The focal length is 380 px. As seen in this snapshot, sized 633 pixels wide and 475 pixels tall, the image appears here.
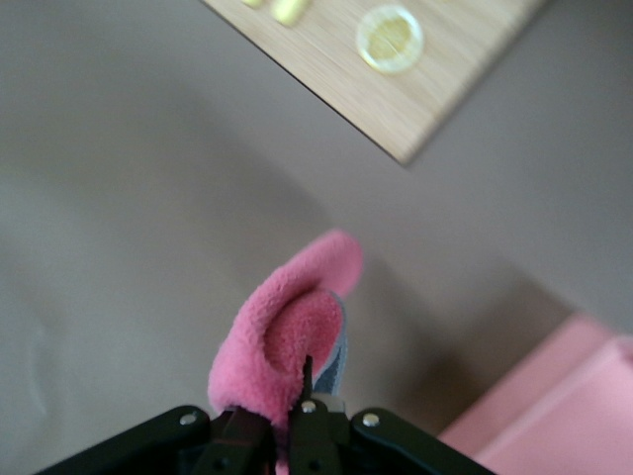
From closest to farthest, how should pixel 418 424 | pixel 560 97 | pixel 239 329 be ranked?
pixel 239 329 < pixel 560 97 < pixel 418 424

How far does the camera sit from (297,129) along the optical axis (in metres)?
0.42

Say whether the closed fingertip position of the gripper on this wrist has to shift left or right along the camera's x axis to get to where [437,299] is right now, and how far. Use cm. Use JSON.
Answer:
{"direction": "right", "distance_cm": 13.3}

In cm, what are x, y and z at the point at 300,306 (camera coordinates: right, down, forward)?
(-0.7, 2.5, 14.2)

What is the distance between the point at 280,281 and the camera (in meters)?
0.14

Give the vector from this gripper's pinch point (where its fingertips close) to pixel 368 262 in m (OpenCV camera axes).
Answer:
(0.064, -0.034, 0.250)

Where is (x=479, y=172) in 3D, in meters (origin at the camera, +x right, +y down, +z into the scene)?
(0.155, -0.064, 0.369)

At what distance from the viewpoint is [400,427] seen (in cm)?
10.6

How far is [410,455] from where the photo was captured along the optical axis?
9.5cm

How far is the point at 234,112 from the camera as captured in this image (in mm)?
447

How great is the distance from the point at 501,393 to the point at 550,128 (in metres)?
0.26

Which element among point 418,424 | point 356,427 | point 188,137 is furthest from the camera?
point 188,137

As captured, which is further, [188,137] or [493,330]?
[188,137]

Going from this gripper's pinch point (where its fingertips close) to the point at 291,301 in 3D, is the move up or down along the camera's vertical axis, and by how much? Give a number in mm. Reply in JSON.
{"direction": "up", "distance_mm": 36}

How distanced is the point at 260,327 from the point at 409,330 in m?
0.31

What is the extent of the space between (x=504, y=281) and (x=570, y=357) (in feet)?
0.30

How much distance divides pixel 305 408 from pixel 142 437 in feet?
0.15

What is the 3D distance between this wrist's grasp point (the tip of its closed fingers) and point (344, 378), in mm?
290

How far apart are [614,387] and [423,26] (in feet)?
1.25

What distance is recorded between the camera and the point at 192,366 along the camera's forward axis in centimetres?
50.5

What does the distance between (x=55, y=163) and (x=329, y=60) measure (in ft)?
1.40

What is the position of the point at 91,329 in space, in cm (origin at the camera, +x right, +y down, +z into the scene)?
(-33.4, 13.2, 55.8)

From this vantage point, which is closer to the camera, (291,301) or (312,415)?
(312,415)

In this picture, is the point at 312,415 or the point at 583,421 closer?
the point at 312,415

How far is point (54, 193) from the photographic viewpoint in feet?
1.82

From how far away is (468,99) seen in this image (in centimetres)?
36.6

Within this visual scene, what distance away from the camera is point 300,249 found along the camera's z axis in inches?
17.25
